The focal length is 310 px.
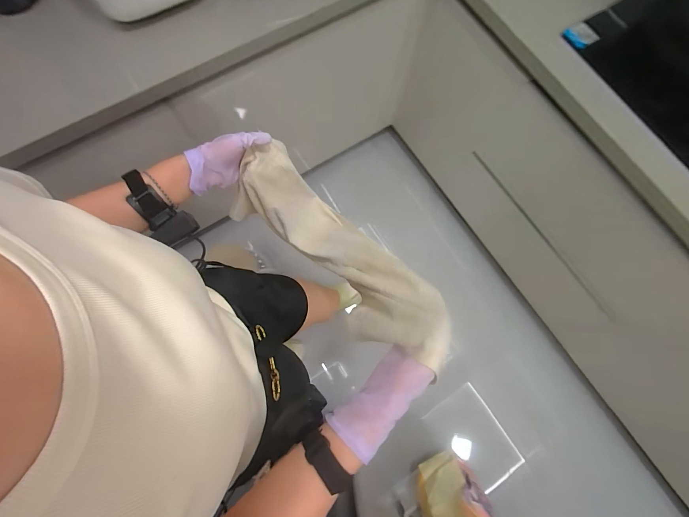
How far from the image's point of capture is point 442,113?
118.5 centimetres

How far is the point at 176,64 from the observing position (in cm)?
79.2

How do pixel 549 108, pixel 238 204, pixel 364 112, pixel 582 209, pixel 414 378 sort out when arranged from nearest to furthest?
pixel 414 378 < pixel 238 204 < pixel 549 108 < pixel 582 209 < pixel 364 112

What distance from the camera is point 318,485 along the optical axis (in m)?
0.318

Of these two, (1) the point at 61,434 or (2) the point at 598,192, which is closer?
(1) the point at 61,434

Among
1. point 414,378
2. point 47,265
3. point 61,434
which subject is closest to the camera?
point 61,434

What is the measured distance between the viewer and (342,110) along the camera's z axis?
135.9 cm

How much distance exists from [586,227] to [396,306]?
0.933 m

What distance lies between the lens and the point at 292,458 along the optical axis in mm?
340

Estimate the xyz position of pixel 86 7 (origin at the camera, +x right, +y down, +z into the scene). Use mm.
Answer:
(-589, -572, 698)

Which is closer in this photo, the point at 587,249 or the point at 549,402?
the point at 587,249

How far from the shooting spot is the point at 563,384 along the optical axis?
216.2 cm

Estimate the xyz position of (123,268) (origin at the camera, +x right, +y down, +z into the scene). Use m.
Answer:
(-0.161, 0.008, 0.224)

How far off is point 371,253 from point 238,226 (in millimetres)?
867

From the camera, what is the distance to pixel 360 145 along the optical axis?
1486mm

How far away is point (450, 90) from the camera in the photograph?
1099mm

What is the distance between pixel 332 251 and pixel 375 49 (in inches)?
34.63

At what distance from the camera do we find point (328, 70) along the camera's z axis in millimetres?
1190

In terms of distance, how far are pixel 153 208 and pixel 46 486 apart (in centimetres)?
35.1

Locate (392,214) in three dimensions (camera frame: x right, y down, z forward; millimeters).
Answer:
(262, -238, 1657)

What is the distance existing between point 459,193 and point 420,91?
44.5cm

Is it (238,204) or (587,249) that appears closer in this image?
(238,204)

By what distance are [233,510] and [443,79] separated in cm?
125.7
